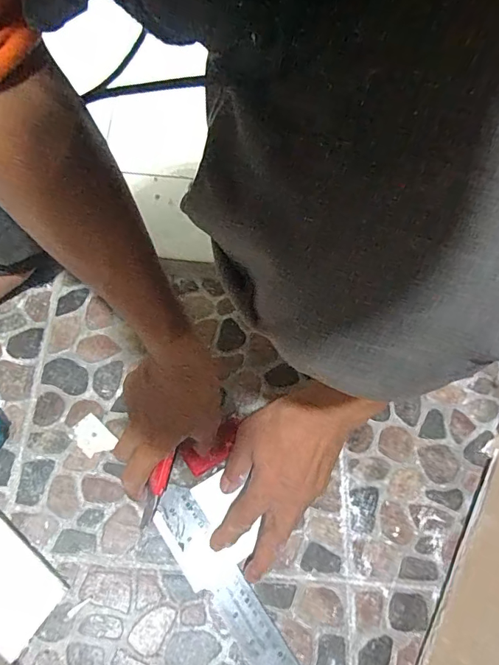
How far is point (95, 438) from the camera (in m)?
0.46
